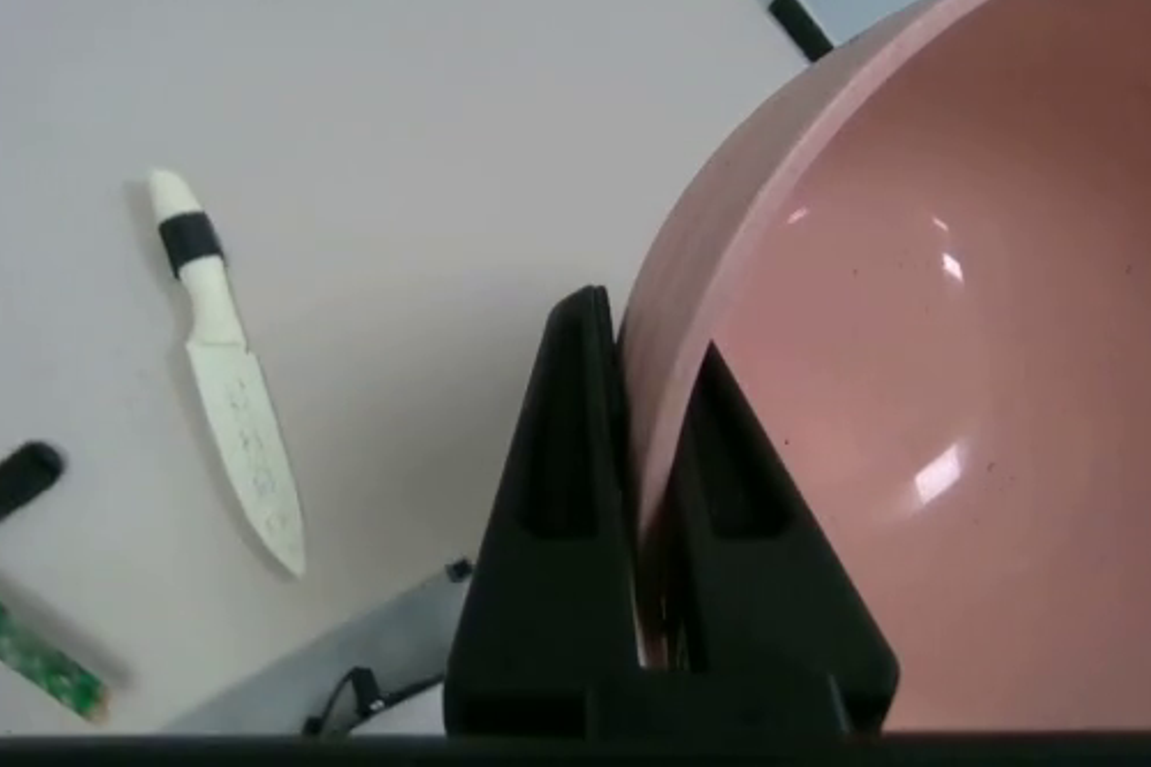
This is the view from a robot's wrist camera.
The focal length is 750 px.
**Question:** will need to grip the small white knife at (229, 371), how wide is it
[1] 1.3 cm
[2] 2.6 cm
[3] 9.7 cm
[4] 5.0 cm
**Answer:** [2]

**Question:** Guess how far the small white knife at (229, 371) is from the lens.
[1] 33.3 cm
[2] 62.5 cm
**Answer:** [1]

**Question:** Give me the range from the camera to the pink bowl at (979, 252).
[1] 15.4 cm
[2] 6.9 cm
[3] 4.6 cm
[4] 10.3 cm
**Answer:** [1]

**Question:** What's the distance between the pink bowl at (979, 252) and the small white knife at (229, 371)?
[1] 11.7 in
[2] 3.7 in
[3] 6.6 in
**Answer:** [1]

